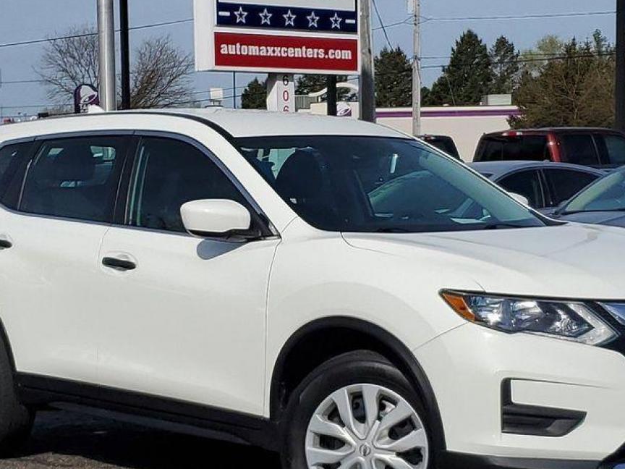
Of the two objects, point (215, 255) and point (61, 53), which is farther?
point (61, 53)

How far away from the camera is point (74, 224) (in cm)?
664

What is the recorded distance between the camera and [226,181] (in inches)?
243

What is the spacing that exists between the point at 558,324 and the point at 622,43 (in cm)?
2047

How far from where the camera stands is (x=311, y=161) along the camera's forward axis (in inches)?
248

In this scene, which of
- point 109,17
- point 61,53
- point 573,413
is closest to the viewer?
point 573,413

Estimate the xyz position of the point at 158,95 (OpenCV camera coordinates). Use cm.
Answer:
(-719, -645, 6334)

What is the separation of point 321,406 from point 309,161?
51.8 inches

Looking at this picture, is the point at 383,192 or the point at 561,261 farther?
the point at 383,192

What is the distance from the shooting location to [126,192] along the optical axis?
21.4ft

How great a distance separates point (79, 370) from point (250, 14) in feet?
32.9

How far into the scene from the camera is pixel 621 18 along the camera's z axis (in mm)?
25141

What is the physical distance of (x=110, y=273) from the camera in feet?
20.8

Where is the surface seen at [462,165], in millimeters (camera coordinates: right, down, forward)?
(768, -354, 6968)

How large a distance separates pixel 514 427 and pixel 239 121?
227 centimetres

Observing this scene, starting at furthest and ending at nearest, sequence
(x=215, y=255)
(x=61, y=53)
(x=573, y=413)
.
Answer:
(x=61, y=53)
(x=215, y=255)
(x=573, y=413)

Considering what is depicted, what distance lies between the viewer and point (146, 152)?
6.58m

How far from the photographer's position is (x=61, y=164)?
7.03m

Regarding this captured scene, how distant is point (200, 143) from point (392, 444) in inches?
72.0

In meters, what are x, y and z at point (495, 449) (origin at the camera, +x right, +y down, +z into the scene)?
(0.67, 0.79, 5.02)

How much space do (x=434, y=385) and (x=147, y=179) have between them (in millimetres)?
2041

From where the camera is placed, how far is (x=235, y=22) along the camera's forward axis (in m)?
16.0

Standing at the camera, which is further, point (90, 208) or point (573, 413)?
point (90, 208)
